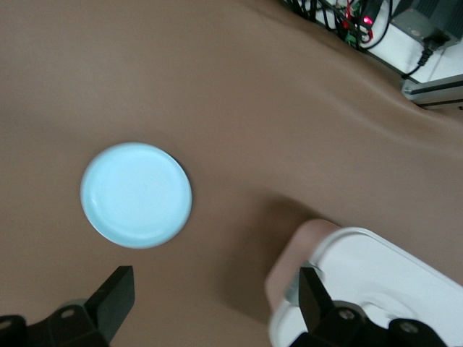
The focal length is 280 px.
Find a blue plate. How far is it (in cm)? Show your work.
Pixel: (135, 189)
Opposite edges: (97, 156), (175, 234)
Apparent size = √((175 − 97)² + (234 − 156)²) = 110 px
Real size ≈ 19.4 cm
Distance = focal length × real size ÷ apparent size = 280 × 19.4 ÷ 110 = 49.4 cm
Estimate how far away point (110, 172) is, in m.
0.493
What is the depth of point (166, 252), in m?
0.534
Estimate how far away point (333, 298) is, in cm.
42.3
